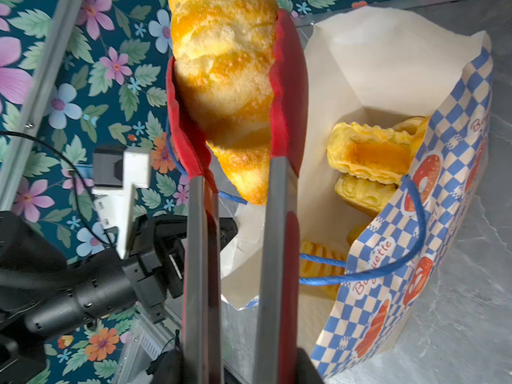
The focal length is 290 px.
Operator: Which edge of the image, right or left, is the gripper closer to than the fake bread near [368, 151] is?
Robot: Left
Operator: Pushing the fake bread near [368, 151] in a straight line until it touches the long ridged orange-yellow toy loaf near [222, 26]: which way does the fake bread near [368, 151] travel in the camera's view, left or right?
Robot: Left
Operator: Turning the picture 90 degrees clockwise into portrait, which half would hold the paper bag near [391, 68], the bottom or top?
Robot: Bottom
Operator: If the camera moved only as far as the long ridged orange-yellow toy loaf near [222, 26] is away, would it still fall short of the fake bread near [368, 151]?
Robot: Yes
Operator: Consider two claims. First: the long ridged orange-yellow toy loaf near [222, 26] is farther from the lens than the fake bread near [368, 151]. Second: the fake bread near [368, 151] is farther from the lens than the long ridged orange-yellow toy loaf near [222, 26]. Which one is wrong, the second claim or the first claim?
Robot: The first claim
